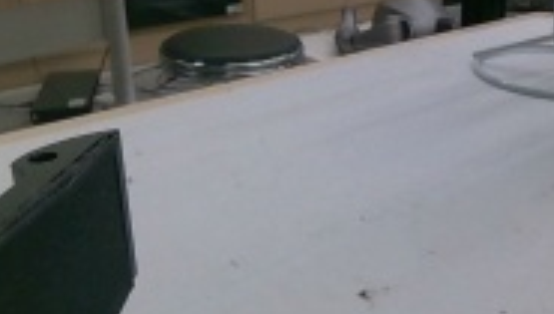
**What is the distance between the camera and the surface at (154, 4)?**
Somewhere near 284.0 centimetres.

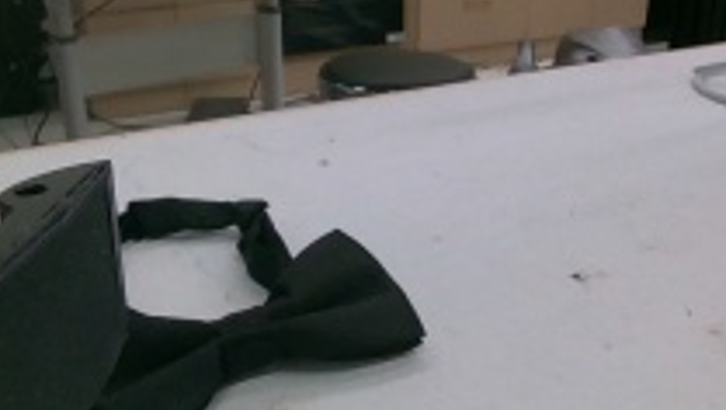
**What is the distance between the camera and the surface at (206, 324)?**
Somewhere near 21.8 centimetres.

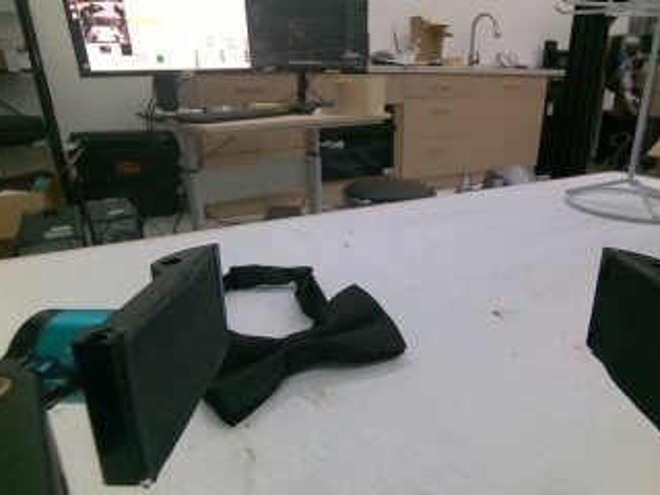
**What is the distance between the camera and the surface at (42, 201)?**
Somewhere near 216.9 centimetres.

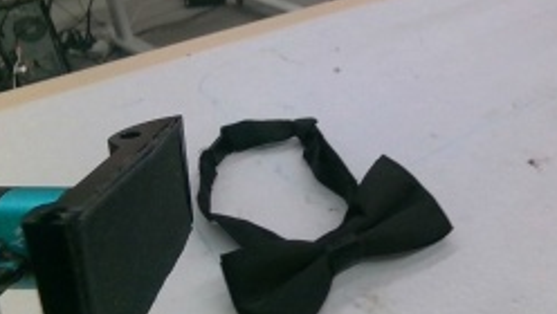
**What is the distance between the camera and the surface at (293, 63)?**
Somewhere near 37.2 centimetres.

